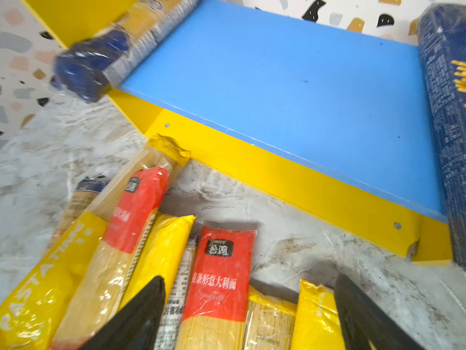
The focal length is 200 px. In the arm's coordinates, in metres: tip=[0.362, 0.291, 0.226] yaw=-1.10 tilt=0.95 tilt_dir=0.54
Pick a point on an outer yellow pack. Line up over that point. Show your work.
Outer yellow pack: pixel (317, 331)
Spot straight below the gripper: (262, 282)
Error right in the picture ≈ 0.059 m
Error up in the picture ≈ -0.043 m
Picture right, in the arm's axes = (cos(yaw), sin(yaw)) = (cos(-1.10), sin(-1.10)) = (0.454, -0.891)
Picture up, in the arm's axes = (-sin(yaw), cos(yaw)) = (0.891, 0.454)
Move = error right × picture right + error up × picture up = 0.059 × (0.454, -0.891) + (-0.043) × (0.891, 0.454) = (-0.012, -0.072) m
Goal = tip + move = (0.362, 0.291) + (-0.012, -0.072) = (0.350, 0.219) m
Length of the move = √((-0.012)² + (-0.072)²) = 0.073 m
Already lined up (within 0.02 m)? 0.073 ≥ 0.02, so no
